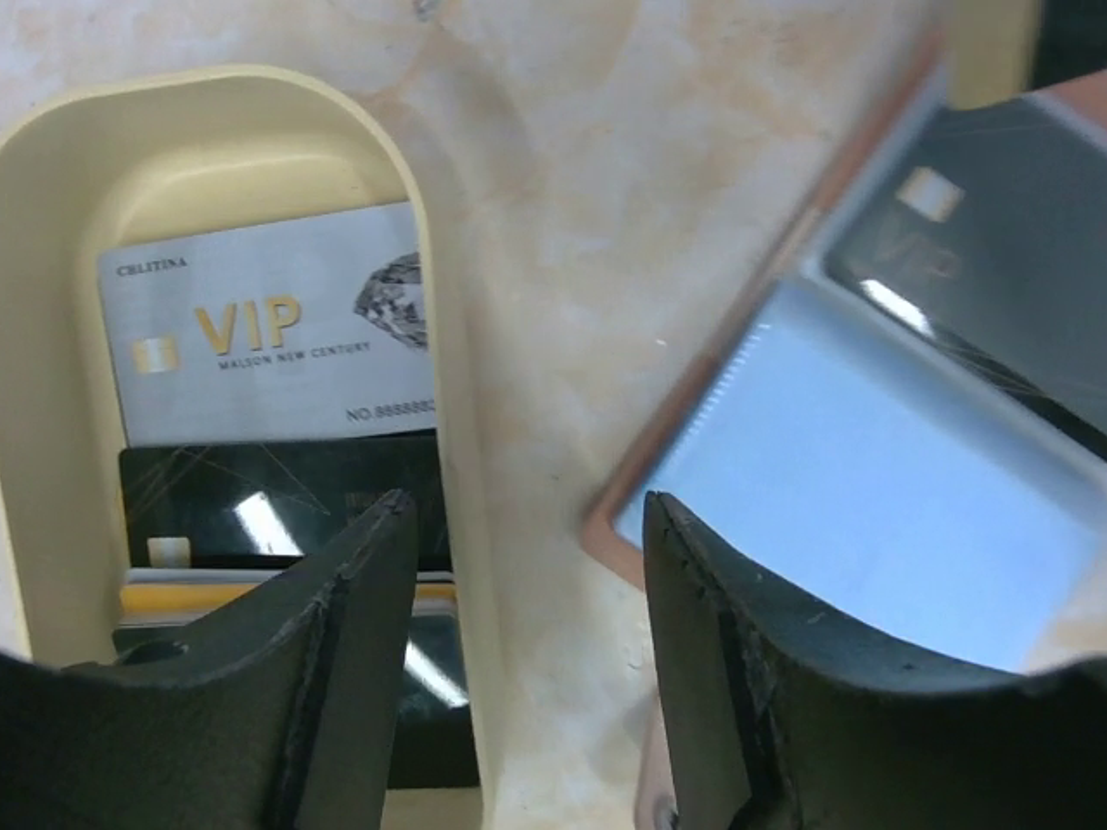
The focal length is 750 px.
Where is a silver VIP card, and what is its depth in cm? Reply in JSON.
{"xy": [265, 319], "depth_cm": 18.2}
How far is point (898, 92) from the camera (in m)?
0.175
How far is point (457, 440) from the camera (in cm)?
16.8
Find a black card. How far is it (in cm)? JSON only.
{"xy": [234, 505], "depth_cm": 18.6}
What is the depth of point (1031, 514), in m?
0.170
